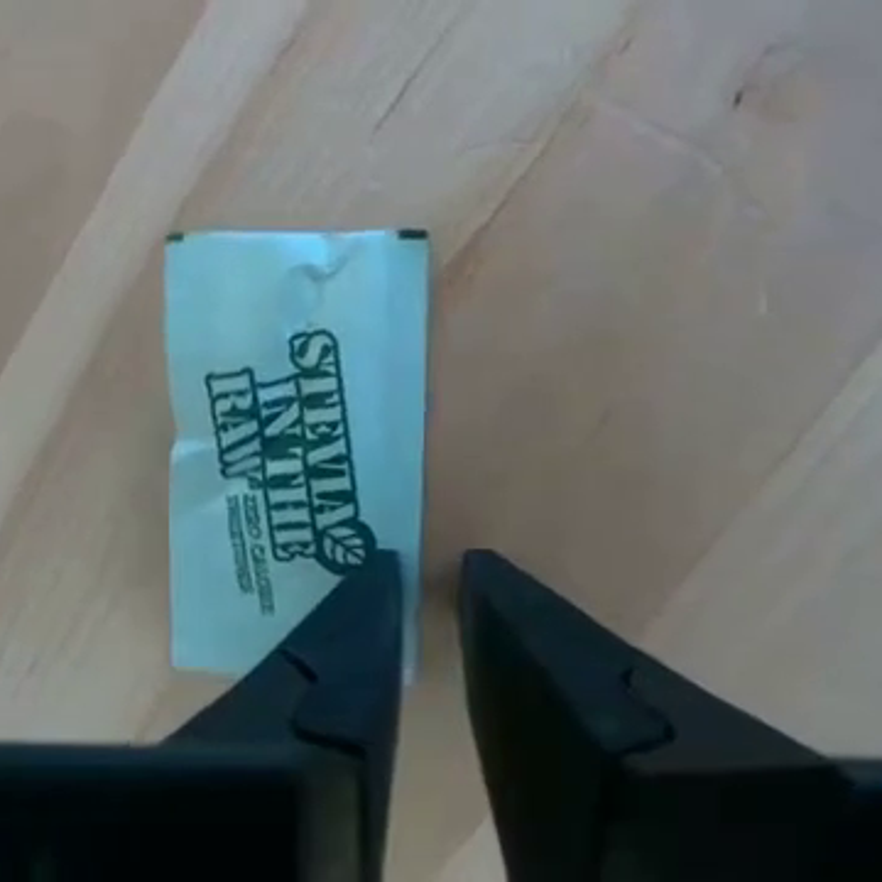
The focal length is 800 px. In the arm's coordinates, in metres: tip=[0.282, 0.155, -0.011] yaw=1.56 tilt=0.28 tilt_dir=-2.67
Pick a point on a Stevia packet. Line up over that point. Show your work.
Stevia packet: at (287, 442)
Going straight down, the gripper lands at: (407, 589)
Gap right in the picture ~ -0.015 m
Gap up in the picture ~ 0.021 m
Picture right, in the arm's axes = (cos(yaw), sin(yaw)) = (cos(1.56), sin(1.56)) = (0.011, 1.000)
Picture up, in the arm's axes = (-sin(yaw), cos(yaw)) = (-1.000, 0.011)
Move = gap right * picture right + gap up * picture up = -0.015 * (0.011, 1.000) + 0.021 * (-1.000, 0.011) = (-0.021, -0.015) m
Goal = tip + move = (0.282, 0.155) + (-0.021, -0.015) = (0.261, 0.140) m
Length of the move = sqrt((-0.021)**2 + (-0.015)**2) = 0.026 m
Lined up before the move (within 0.02 m)? 0.026 >= 0.02, so no
